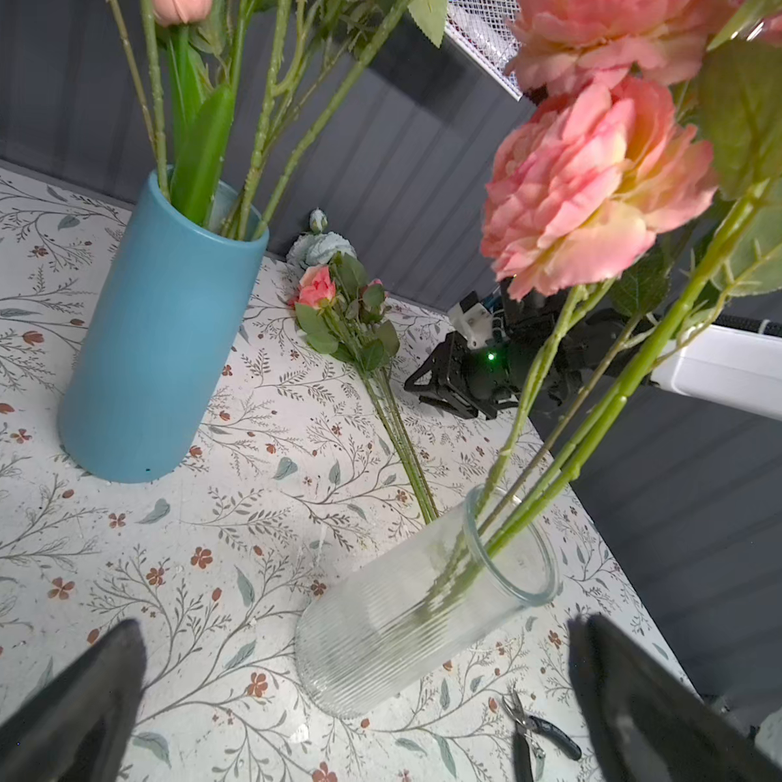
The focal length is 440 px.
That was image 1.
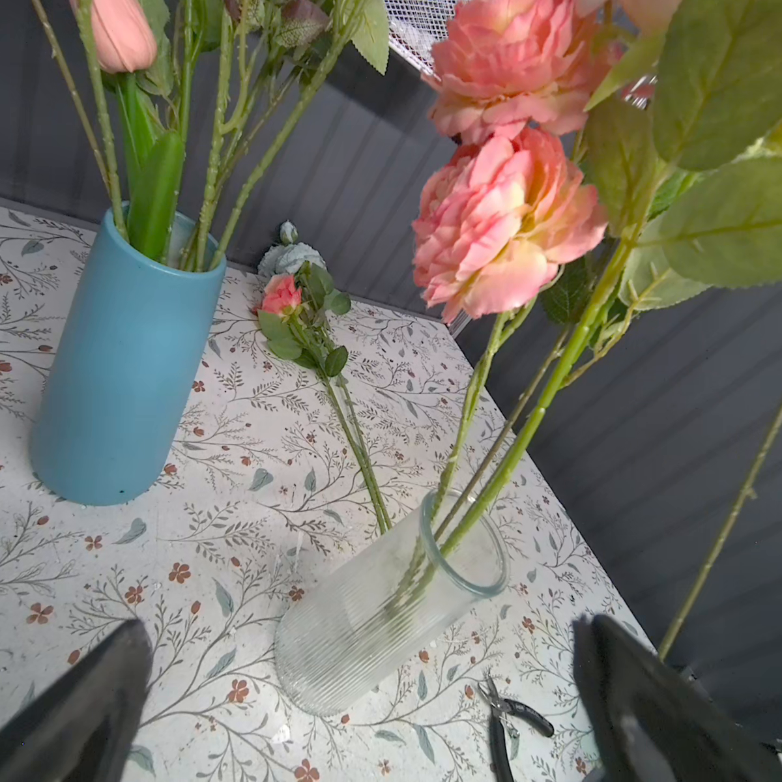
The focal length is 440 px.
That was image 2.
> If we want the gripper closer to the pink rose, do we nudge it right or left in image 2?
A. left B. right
B. right
